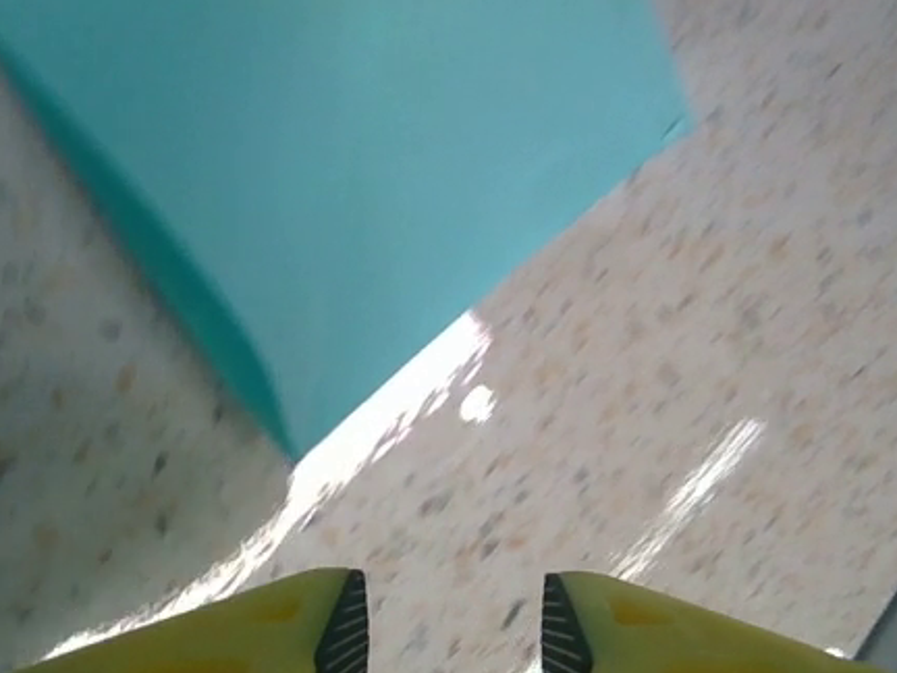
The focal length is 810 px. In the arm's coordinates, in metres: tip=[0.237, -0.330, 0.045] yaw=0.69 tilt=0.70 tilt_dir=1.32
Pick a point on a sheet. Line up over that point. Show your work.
Sheet: at (341, 86)
Where the gripper would land: (325, 521)
Offset right in the image ≈ 0.002 m
Offset up in the image ≈ 0.064 m
Image right, in the arm's axes = (cos(yaw), sin(yaw)) = (cos(0.69), sin(0.69)) = (0.771, 0.637)
Image up, in the arm's axes = (-sin(yaw), cos(yaw)) = (-0.637, 0.771)
Move = offset right * image right + offset up * image up = 0.002 * (0.771, 0.637) + 0.064 * (-0.637, 0.771) = (-0.039, 0.051) m
Target = tip + move = (0.237, -0.330) + (-0.039, 0.051) = (0.198, -0.279) m
Length of the move = sqrt((-0.039)^2 + 0.051^2) = 0.064 m
Already lined up (within 0.02 m)? 0.064 >= 0.02, so no
